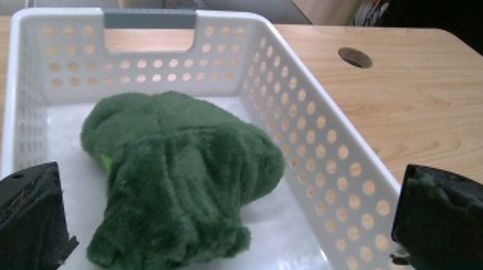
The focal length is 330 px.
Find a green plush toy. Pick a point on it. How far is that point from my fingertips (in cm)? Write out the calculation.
Where the fingertips would meet: at (222, 191), depth ≈ 11.4 cm
Green plush toy: at (176, 176), depth ≈ 18.7 cm
Ahead = object depth - fingertip depth = 18.7 - 11.4 = 7.3 cm
Right of the fingertips ≈ -2.0 cm
Down from the fingertips ≈ -0.4 cm
Distance = √(ahead² + right² + down²) = √(7.3² + (-2.0)² + (-0.4)²) = 7.6 cm
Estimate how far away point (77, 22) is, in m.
0.26
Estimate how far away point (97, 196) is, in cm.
24.9
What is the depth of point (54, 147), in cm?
27.1
